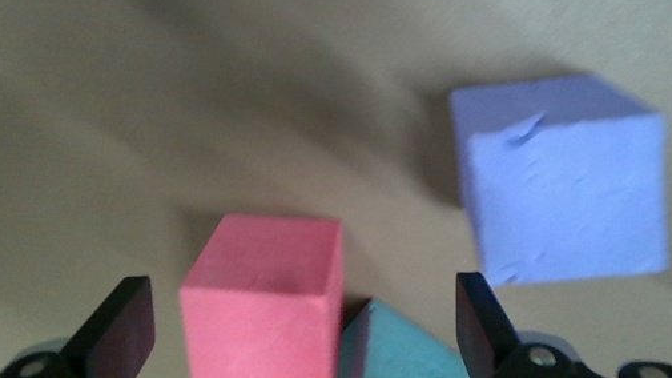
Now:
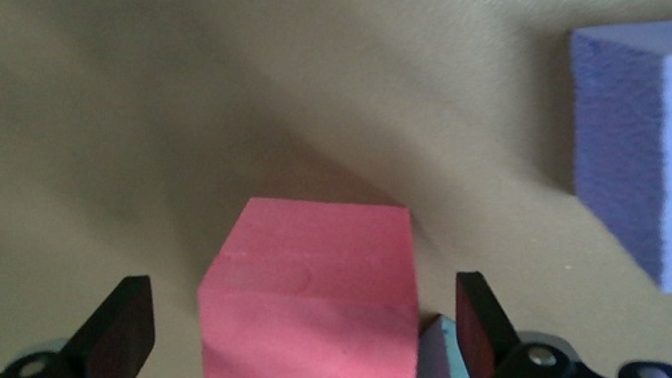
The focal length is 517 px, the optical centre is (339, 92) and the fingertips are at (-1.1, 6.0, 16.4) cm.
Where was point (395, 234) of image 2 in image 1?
[326, 243]
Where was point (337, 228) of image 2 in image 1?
[284, 239]
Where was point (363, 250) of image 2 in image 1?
[297, 256]
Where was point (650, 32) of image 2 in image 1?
[494, 99]
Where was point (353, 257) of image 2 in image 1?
[288, 262]
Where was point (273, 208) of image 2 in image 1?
[239, 223]
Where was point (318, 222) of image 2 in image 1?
[271, 235]
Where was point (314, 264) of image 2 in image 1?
[260, 267]
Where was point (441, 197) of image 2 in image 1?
[364, 210]
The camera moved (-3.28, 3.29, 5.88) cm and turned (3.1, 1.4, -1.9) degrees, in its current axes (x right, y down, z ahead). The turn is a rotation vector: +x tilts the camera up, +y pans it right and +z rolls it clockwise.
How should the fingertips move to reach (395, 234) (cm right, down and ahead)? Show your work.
Same point in image 1: (326, 243)
Lens distortion: small
Without the rotation = (326, 243) rotated by (-3.1, -1.4, 1.9) degrees = (307, 273)
Disparity in x = 307 − 395 = -88 px
Pixels from centre = 307 − 339 = -32 px
Depth = (focal length × move right − pixels from centre × move ahead) / disparity = (517 × (-3.28) − (-32) × 5.88) / (-88) = (-1695.76 − (-188.16)) / (-88) = -1507.6 / (-88) = 17.1 cm
Right of the camera = (x − centre x) × depth / focal length = (395 − 339) × 17.1 / 517 = 1.9 cm
Down from the camera = (y − centre y) × depth / focal length = (234 − 92) × 17.1 / 517 = 4.7 cm
From the fingertips = (right, down, depth) − fingertips = (1.9, 4.7, 17.1) − (-1.1, 6.0, 16.4) = (3.0, -1.3, 0.7) cm
Between the fingers? maybe
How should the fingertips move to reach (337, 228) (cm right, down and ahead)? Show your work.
Same point in image 1: (284, 239)
Lens distortion: small
Without the rotation = (284, 239) rotated by (-3.1, -1.4, 1.9) degrees = (265, 268)
Disparity in x = 265 − 337 = -72 px
Pixels from centre = 265 − 339 = -74 px
Depth = (focal length × move right − pixels from centre × move ahead) / disparity = (517 × (-3.28) − (-74) × 5.88) / (-72) = (-1695.76 − (-435.12)) / (-72) = -1260.64 / (-72) = 17.5 cm
Right of the camera = (x − centre x) × depth / focal length = (337 − 339) × 17.5 / 517 = -0.1 cm
Down from the camera = (y − centre y) × depth / focal length = (228 − 92) × 17.5 / 517 = 4.6 cm
From the fingertips = (right, down, depth) − fingertips = (-0.1, 4.6, 17.5) − (-1.1, 6.0, 16.4) = (1.0, -1.4, 1.1) cm
Between the fingers? maybe
